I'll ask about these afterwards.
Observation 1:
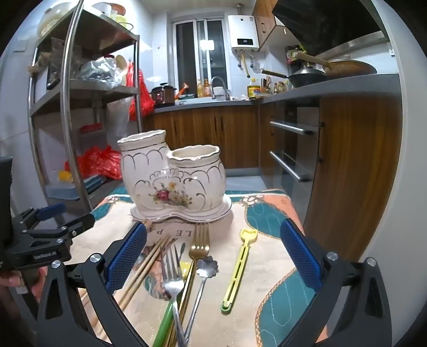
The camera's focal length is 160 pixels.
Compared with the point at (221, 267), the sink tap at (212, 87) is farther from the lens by one hundred seventy-seven centimetres.
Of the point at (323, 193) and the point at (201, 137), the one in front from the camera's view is the point at (323, 193).
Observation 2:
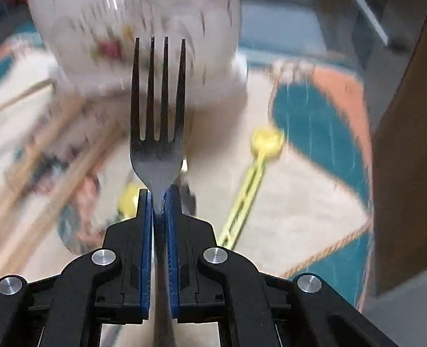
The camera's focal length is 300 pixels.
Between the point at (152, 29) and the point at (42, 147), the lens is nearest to the point at (152, 29).
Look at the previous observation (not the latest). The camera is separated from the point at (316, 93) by forty-four centimetres.
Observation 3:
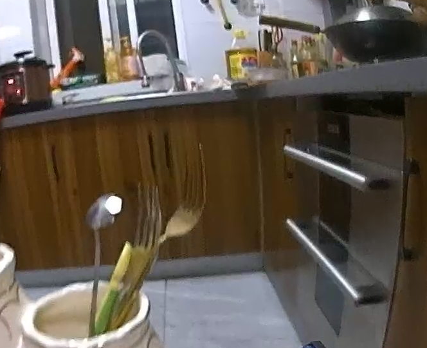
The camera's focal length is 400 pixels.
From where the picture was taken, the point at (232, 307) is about one hundred forty-four centimetres away.
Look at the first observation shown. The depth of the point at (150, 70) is one hundred sixty-five centimetres.
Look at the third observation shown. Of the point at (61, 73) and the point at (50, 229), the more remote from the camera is the point at (61, 73).
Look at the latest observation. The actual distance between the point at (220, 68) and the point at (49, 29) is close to one hundred two centimetres.
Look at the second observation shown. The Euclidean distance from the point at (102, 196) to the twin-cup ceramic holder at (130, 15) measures thirteen centimetres.
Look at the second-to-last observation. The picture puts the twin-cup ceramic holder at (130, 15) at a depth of eighteen centimetres.
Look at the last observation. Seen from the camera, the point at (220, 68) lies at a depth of two hundred seven centimetres.
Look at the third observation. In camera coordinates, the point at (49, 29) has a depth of two hundred eight centimetres.
